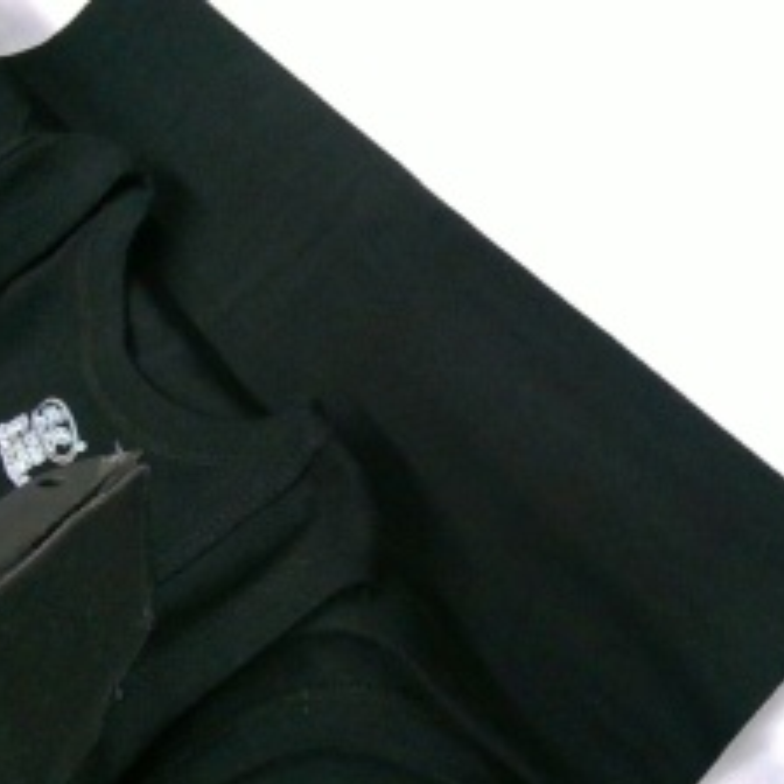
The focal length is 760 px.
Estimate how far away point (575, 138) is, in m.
0.250
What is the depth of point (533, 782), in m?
0.167
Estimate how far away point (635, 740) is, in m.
0.174
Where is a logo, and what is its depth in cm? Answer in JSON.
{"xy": [36, 439], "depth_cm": 22.4}
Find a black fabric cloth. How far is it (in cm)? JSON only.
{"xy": [145, 253], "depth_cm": 26.4}
